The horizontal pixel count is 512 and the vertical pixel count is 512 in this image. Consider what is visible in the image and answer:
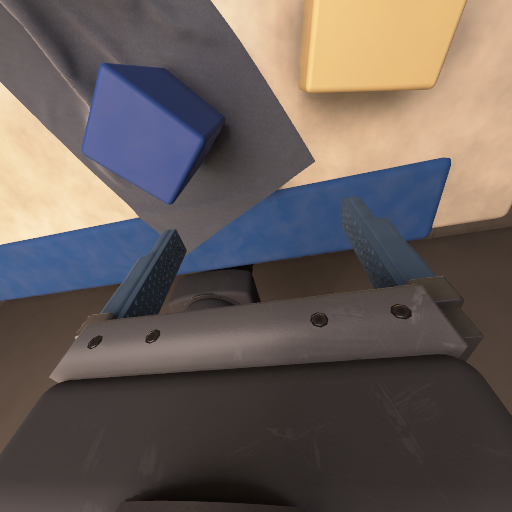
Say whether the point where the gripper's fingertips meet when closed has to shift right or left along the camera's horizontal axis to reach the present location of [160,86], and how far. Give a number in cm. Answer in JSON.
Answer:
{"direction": "left", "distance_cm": 10.0}

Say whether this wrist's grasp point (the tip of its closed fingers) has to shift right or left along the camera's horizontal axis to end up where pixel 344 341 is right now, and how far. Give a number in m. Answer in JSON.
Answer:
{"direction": "right", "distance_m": 0.021}

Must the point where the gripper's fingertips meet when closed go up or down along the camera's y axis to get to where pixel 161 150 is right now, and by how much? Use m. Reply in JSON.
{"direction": "up", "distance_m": 0.085}

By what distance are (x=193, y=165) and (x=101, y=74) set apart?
97 millimetres

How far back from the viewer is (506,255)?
1.193m

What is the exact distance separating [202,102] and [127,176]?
14.9 centimetres

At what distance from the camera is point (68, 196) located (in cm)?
42.0

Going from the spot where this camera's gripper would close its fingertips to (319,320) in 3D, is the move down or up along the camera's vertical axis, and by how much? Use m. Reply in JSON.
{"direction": "down", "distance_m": 0.037}

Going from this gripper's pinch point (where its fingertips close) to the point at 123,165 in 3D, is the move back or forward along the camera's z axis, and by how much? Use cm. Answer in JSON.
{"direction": "forward", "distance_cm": 7.9}

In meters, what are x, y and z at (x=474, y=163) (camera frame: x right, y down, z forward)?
(0.353, -0.149, 0.362)

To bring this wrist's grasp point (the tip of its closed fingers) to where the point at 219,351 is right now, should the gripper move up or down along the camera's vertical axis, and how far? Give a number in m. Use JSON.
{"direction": "down", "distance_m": 0.046}

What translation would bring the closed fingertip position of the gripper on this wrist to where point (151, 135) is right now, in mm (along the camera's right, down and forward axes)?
(-101, -95, 61)

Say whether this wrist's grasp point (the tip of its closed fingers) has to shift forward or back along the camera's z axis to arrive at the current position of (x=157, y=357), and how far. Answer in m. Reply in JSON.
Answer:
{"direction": "back", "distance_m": 0.090}

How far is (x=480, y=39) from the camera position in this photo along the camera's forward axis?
0.898 ft

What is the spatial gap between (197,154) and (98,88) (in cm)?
9.3

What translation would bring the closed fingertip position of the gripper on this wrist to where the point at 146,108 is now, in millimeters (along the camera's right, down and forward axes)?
(-99, -112, 48)

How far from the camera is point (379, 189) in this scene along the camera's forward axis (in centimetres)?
38.6

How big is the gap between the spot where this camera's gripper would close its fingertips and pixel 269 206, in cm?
26.9

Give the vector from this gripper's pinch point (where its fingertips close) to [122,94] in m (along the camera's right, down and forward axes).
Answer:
(-0.117, -0.120, 0.042)

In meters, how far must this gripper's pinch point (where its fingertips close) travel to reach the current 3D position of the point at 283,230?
0.296
